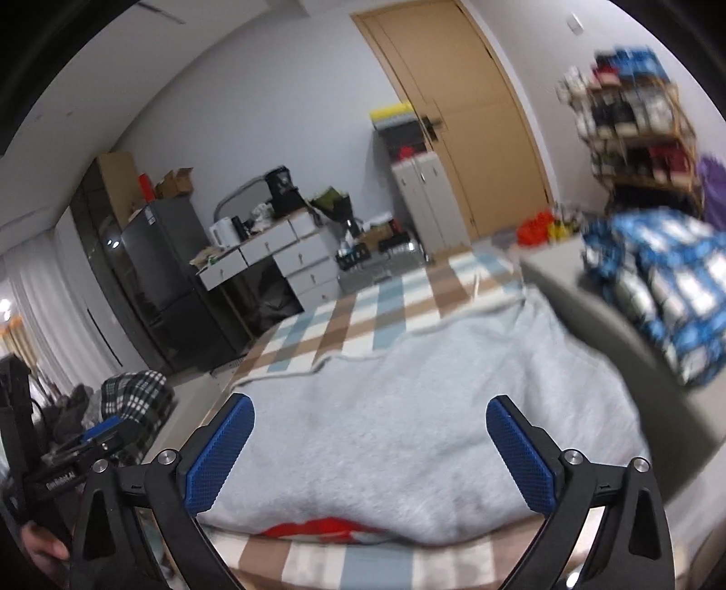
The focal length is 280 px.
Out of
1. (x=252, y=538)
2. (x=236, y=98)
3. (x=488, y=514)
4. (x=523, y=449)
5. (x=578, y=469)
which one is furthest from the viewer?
(x=236, y=98)

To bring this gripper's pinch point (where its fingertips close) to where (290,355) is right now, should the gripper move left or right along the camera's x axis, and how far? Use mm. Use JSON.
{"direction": "left", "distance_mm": 179}

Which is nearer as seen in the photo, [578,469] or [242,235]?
[578,469]

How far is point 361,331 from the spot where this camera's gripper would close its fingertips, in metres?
0.426

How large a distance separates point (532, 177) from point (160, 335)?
3663 millimetres

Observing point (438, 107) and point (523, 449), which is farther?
point (438, 107)

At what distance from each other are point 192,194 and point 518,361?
2682 mm

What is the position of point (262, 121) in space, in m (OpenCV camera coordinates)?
(-0.860, -1.529, 1.737)

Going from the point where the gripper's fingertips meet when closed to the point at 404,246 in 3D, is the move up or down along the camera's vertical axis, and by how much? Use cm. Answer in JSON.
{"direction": "up", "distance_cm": 39.8}

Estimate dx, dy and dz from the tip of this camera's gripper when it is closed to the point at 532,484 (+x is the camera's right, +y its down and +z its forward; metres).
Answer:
(0.053, 0.020, -0.060)

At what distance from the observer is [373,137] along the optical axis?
1834 millimetres

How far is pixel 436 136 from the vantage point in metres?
1.817

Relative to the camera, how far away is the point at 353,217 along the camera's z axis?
6.247 feet

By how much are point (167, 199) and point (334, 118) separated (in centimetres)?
147.1

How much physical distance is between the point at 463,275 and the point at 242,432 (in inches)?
22.22

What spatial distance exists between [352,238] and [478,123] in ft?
4.658

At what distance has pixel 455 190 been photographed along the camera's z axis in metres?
2.003

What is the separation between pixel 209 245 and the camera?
212.5 cm

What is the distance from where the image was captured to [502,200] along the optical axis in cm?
201.3

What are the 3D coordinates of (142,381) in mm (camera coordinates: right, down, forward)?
(-496, 147, 449)

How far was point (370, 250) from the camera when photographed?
156.1 centimetres

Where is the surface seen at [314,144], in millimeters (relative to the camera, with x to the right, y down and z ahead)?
(-432, -1304, 1850)

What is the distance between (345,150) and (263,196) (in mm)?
733

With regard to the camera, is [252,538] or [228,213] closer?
[252,538]

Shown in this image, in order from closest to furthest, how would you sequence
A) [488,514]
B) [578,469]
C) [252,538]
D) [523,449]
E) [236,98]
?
[578,469]
[523,449]
[488,514]
[252,538]
[236,98]

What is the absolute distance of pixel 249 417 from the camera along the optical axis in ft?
0.359

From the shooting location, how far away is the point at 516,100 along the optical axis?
5.224ft
